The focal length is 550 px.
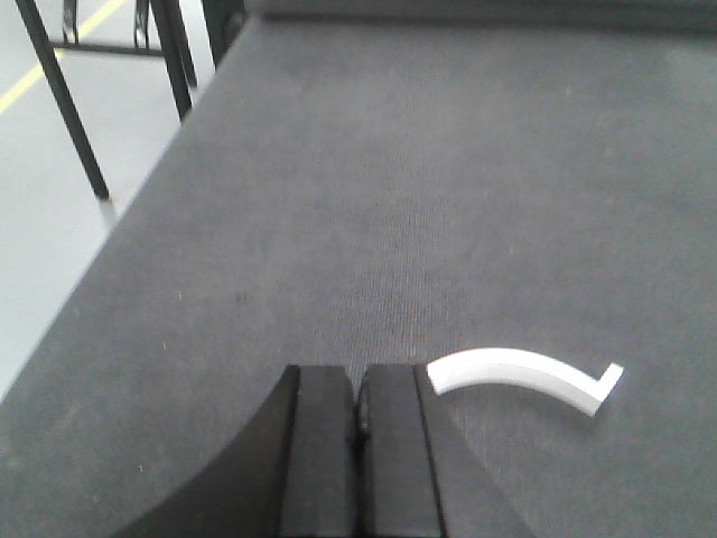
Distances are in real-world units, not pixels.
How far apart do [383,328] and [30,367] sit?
234mm

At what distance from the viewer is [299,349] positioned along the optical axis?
14.48 inches

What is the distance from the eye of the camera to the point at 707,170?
49.6cm

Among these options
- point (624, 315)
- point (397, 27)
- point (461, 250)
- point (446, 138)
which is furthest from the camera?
point (397, 27)

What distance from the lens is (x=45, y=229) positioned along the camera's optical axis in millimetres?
1546

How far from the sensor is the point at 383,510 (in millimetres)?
74

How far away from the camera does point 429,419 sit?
91 millimetres

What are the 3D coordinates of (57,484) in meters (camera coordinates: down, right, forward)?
(0.133, -0.157, 0.309)

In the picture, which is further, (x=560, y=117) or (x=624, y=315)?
(x=560, y=117)

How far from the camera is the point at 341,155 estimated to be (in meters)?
0.523

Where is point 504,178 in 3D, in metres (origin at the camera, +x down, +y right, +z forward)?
(-0.058, 0.143, 0.490)

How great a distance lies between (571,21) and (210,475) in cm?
76.9

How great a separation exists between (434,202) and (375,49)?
0.298 metres

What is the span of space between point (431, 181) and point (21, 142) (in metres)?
1.800

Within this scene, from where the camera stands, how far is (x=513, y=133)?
1.778 feet

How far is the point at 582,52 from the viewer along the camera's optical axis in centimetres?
66.4

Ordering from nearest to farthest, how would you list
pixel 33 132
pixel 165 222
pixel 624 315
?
pixel 624 315
pixel 165 222
pixel 33 132

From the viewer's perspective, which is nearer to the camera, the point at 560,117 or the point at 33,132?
the point at 560,117

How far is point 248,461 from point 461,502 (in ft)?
0.101

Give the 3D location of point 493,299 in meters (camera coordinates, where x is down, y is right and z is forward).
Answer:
(0.039, 0.106, 0.391)

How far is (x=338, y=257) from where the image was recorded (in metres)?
0.425

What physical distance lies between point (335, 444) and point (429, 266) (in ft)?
1.105

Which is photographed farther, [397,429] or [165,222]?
[165,222]
